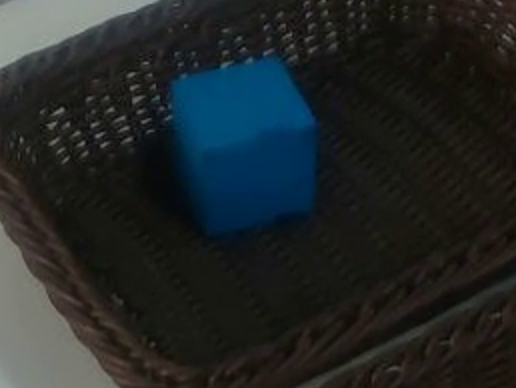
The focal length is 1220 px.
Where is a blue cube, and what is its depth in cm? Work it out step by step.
Pixel: (245, 145)
Edges: (228, 64), (265, 224)
Span in pixels = √((265 - 228)² + (224 - 64)²) = 164 px
Real span ≈ 7.0 cm
Distance = focal length · real span / span in pixels = 1220 · 7.0 / 164 = 52.1 cm
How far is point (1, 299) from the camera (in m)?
0.548
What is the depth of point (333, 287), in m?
0.525
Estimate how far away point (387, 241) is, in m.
0.539
